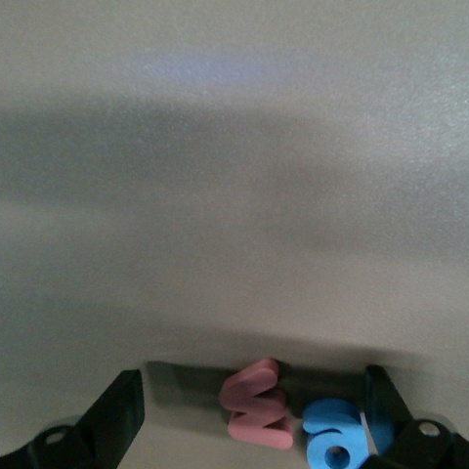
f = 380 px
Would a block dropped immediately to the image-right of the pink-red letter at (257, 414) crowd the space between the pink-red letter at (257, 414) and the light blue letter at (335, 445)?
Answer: yes
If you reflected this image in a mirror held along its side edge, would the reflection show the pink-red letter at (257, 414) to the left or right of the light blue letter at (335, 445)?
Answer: right
